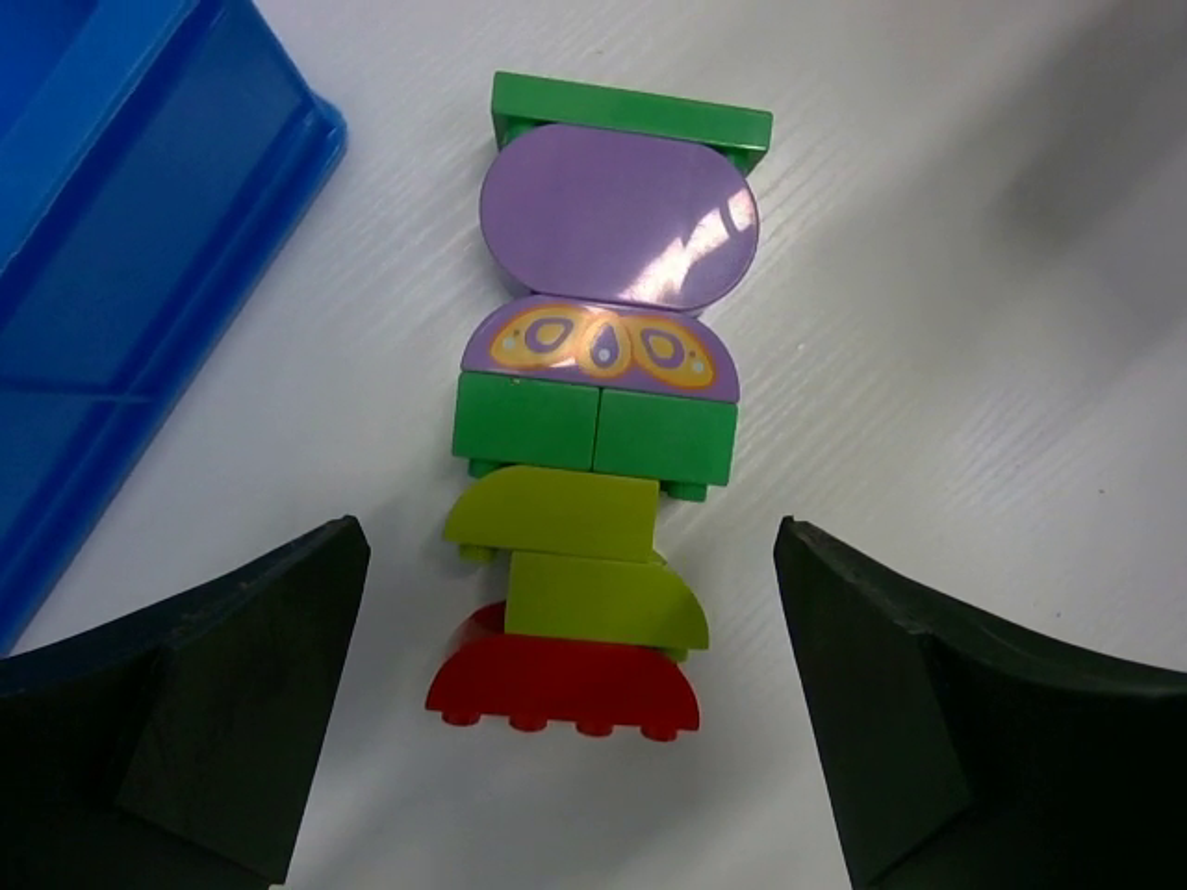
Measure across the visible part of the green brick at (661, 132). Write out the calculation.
Actual span ≈ 6.2 cm
Edge pixels: (491, 107), (767, 148)
Apparent span = √((767 − 491)² + (148 − 107)²) = 279 px
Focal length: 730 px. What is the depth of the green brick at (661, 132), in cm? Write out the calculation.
Depth = focal length × actual span ÷ apparent span = 730 × 6.2 ÷ 279 = 16.2 cm
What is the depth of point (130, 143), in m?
0.120
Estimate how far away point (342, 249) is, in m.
0.188
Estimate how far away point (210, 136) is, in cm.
14.0
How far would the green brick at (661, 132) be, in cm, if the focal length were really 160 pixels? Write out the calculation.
Depth = focal length × actual span ÷ apparent span = 160 × 6.2 ÷ 279 = 3.6 cm
